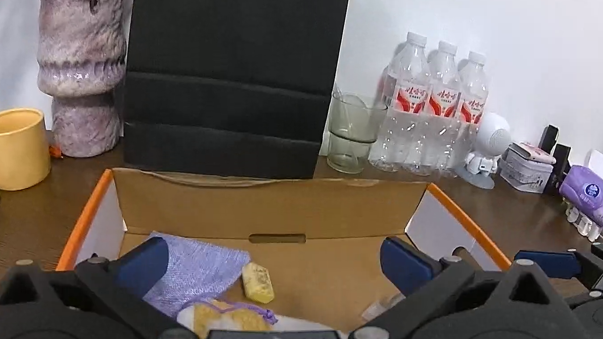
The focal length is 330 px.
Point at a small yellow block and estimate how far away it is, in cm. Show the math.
Location: (258, 276)
Opposite edges: (242, 287), (271, 280)
Span in the image = √((271 - 242)² + (287 - 280)²) = 30 px
Physical span ≈ 2.4 cm
Distance = focal length · physical span / span in the image = 330 · 2.4 / 30 = 26.4 cm
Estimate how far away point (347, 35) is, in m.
0.484
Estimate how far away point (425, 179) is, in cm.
52.9
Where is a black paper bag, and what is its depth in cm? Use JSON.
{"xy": [232, 55], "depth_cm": 37.6}
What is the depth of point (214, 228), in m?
0.315
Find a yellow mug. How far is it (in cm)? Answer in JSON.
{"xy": [11, 149], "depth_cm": 29.8}
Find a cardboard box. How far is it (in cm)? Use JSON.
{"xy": [268, 211], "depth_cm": 31.8}
